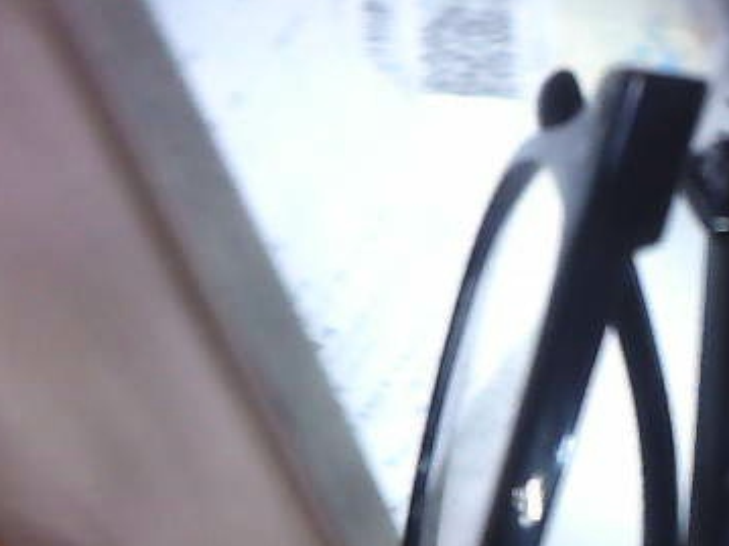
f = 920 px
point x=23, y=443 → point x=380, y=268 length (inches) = 3.1
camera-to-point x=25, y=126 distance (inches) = 5.3
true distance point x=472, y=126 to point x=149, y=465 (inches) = 4.1
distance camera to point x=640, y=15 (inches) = 9.7
